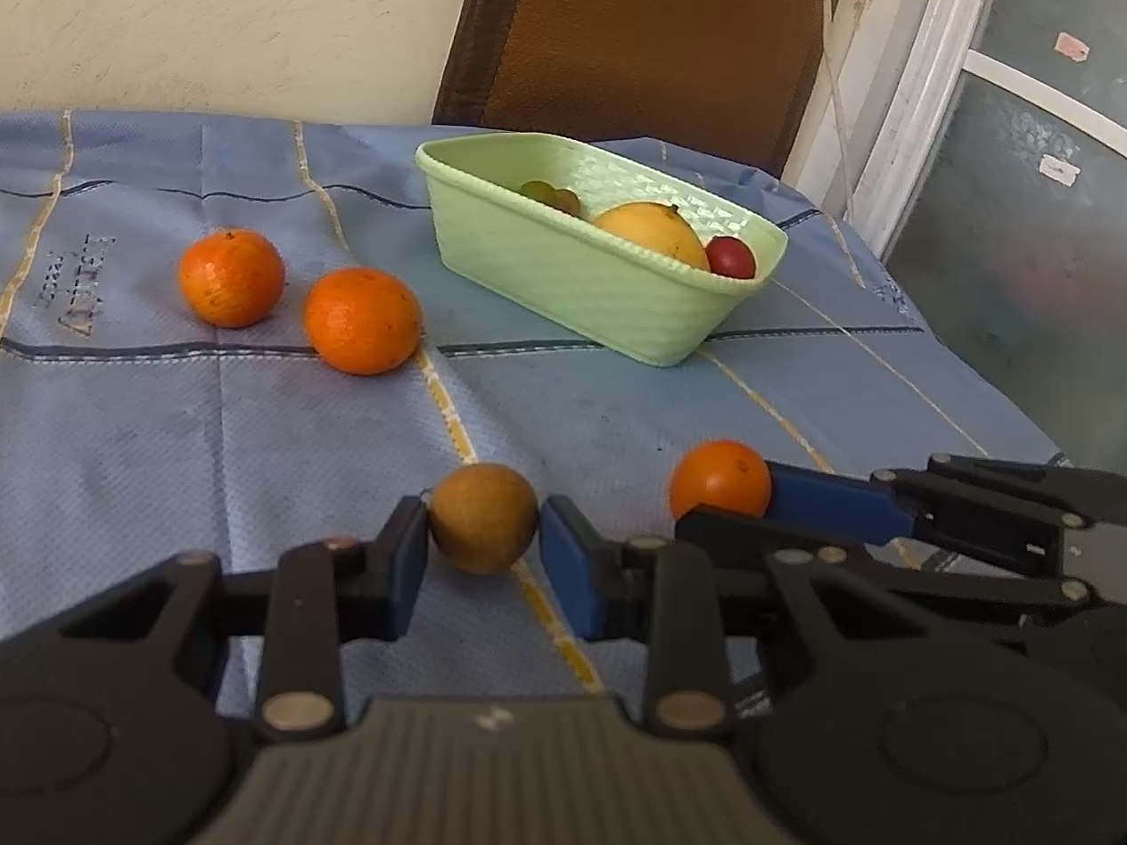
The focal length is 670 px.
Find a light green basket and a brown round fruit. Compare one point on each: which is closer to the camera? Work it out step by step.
Light green basket: pixel (567, 272), depth ≈ 28.3 cm
Brown round fruit: pixel (484, 517), depth ≈ 14.6 cm
Depths: 14.6 < 28.3
Answer: brown round fruit
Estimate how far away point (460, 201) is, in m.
0.295
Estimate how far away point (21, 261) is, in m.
0.229
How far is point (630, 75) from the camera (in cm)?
49.9
